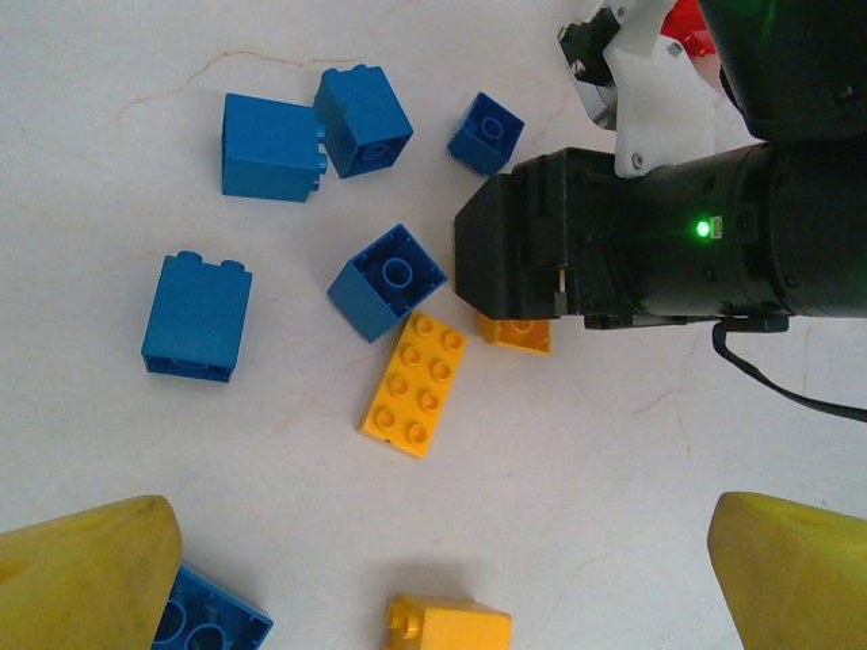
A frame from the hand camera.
the flat yellow brick @ (416, 383) z distance from camera (mm):
244
object length the flat yellow brick @ (416, 383) (mm):
62
width of the flat yellow brick @ (416, 383) in scene (mm):
32
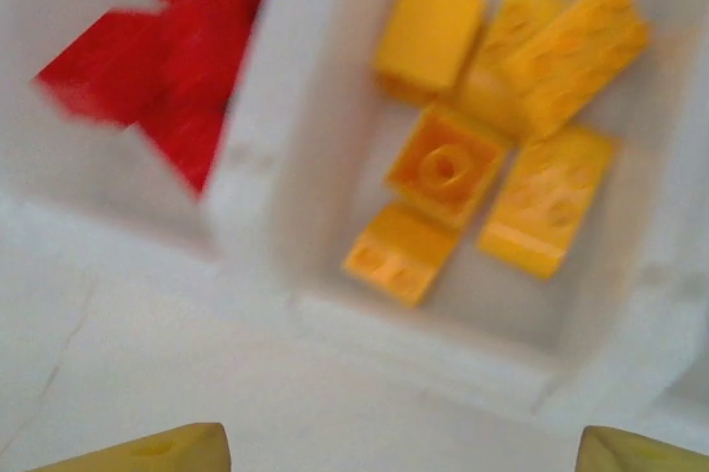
the yellow brick @ (503, 151) z distance from camera (mm):
170
width of the yellow brick @ (503, 151) in scene (mm):
32
